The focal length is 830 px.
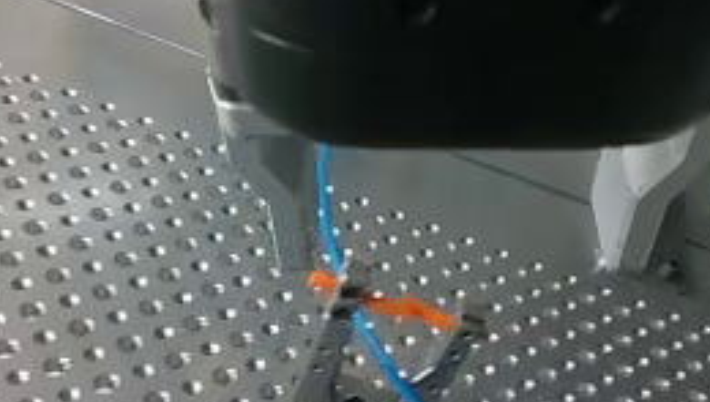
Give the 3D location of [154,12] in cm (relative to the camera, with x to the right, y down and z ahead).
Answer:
(-11.9, -11.2, 50.5)

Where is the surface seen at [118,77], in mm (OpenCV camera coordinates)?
(-126, -66, 454)

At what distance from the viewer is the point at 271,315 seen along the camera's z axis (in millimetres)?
368

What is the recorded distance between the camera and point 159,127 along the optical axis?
17.15 inches

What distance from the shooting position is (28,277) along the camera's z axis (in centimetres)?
34.9

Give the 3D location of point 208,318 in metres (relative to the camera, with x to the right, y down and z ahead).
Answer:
(-0.062, 0.050, 0.357)

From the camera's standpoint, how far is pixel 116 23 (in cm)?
48.7

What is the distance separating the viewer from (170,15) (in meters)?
0.508

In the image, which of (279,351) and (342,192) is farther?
(342,192)

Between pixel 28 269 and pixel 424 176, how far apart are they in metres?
0.212

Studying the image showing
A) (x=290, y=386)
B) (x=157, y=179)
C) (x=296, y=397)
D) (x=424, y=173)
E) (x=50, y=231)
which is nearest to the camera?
(x=296, y=397)

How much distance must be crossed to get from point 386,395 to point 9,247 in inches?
8.57

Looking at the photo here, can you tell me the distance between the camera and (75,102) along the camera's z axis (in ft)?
1.413

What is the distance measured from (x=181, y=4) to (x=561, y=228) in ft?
0.877

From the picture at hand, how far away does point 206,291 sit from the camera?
37.1 cm

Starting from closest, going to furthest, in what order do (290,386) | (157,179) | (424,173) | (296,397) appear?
(296,397)
(290,386)
(157,179)
(424,173)

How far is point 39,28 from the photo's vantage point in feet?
1.523

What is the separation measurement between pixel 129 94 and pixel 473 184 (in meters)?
0.194

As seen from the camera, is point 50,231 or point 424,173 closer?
point 50,231

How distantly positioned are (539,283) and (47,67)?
0.280 metres

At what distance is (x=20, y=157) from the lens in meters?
0.394
